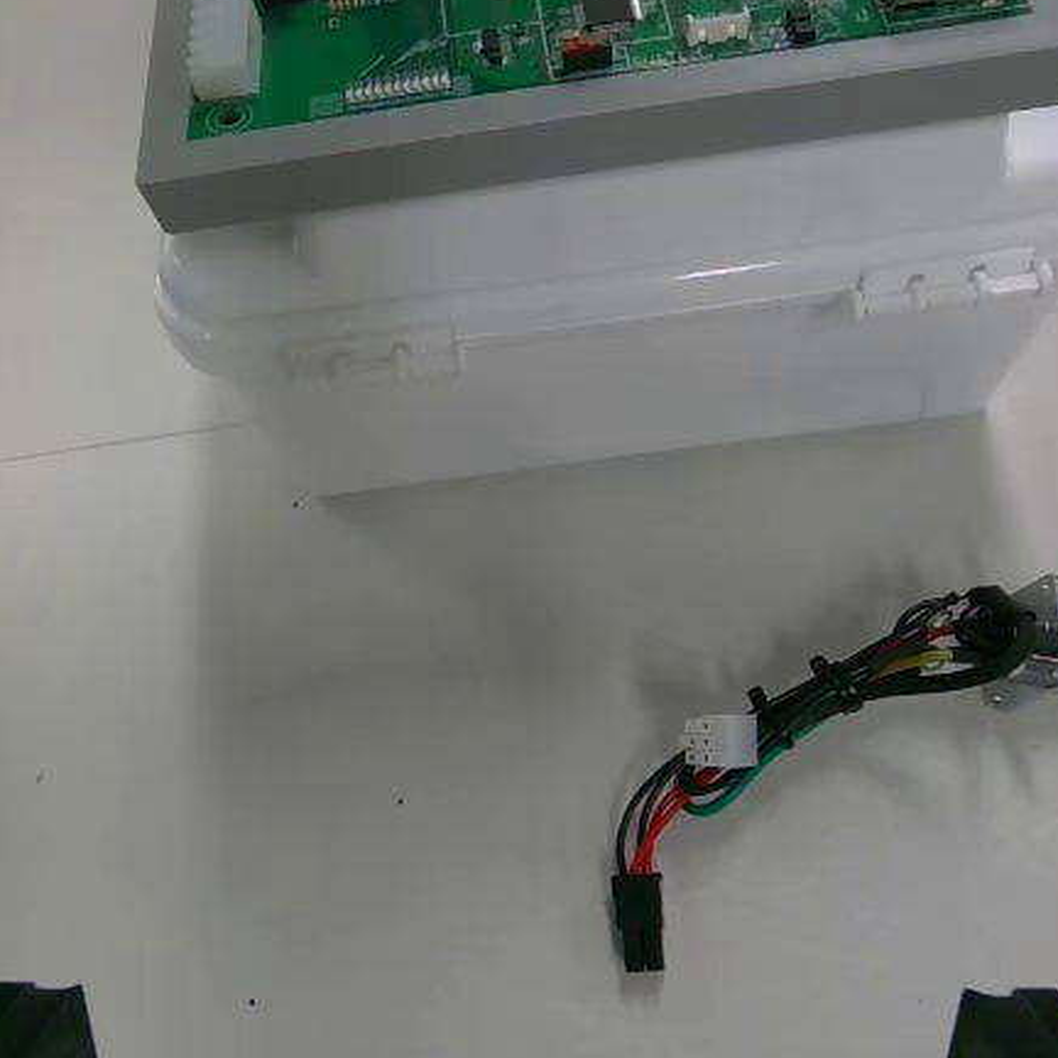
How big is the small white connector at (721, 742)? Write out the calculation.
Real size ≈ 2.1 cm
Endpoints: (679, 745), (755, 740)
Size in pixels = √((755 − 679)² + (745 − 740)²) = 76 px
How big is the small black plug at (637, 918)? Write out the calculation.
Real size ≈ 2.5 cm
Endpoints: (637, 875), (637, 971)
Size in pixels = 971 − 875 = 96 px
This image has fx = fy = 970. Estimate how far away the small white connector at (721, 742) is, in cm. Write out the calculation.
Distance = focal length × real size ÷ size in pixels = 970 × 2.1 ÷ 76 = 26.8 cm
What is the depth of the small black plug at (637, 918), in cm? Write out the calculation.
Distance = focal length × real size ÷ size in pixels = 970 × 2.5 ÷ 96 = 25.3 cm
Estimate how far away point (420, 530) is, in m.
0.328
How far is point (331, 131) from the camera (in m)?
0.188
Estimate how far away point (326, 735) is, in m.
0.300
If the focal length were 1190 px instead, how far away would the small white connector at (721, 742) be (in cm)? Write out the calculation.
Distance = focal length × real size ÷ size in pixels = 1190 × 2.1 ÷ 76 = 32.9 cm
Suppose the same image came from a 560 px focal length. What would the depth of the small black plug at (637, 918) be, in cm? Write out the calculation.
Distance = focal length × real size ÷ size in pixels = 560 × 2.5 ÷ 96 = 14.6 cm
